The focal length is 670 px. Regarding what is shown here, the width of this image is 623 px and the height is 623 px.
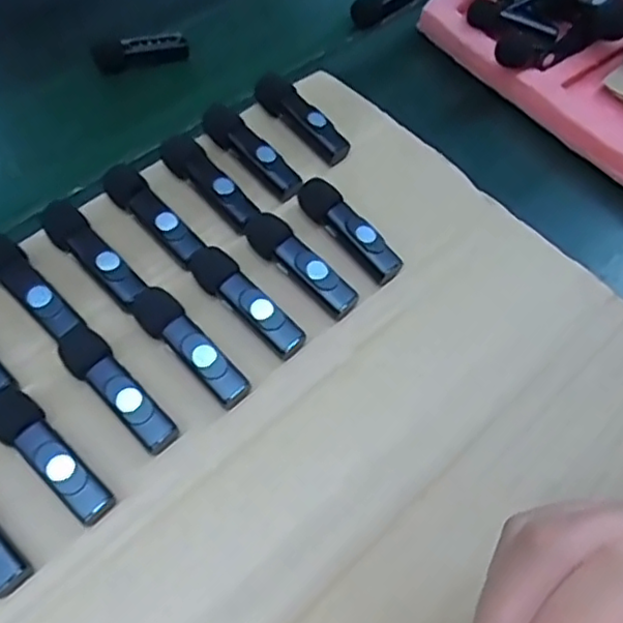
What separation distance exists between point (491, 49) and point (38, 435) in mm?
369

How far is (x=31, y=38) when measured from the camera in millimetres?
1035

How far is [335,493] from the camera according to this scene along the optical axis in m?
0.278

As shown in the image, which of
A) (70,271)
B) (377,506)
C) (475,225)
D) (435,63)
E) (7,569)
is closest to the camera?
(7,569)

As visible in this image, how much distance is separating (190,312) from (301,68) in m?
0.262

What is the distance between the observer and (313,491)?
0.907 ft

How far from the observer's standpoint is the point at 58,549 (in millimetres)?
257

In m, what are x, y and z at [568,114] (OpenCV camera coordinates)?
(0.166, -0.127, 0.431)

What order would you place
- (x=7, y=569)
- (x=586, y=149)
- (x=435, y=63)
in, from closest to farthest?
(x=7, y=569)
(x=586, y=149)
(x=435, y=63)

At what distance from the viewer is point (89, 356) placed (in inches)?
11.24

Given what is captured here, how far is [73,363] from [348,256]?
0.138m

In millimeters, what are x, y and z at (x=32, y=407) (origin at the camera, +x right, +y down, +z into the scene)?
(-114, 39, 273)

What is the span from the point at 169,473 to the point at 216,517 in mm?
27

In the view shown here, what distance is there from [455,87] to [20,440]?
0.369 m

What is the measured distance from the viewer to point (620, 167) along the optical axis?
0.422 meters

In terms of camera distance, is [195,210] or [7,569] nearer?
[7,569]

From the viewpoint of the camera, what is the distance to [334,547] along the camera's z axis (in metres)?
0.267

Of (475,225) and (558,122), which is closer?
(475,225)

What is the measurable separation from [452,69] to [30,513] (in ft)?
1.296

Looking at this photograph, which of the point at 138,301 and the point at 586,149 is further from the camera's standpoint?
the point at 586,149

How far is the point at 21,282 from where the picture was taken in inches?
11.82

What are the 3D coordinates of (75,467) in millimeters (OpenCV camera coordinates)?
(-92, 61, 260)

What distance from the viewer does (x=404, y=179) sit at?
0.362 m
